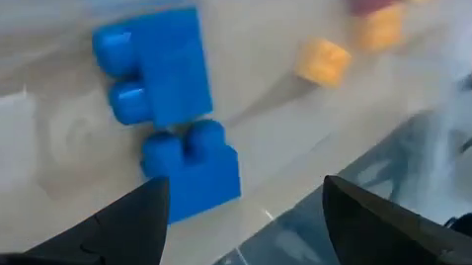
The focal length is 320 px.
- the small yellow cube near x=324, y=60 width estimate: 0.037 meters
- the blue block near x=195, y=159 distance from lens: 0.224 meters
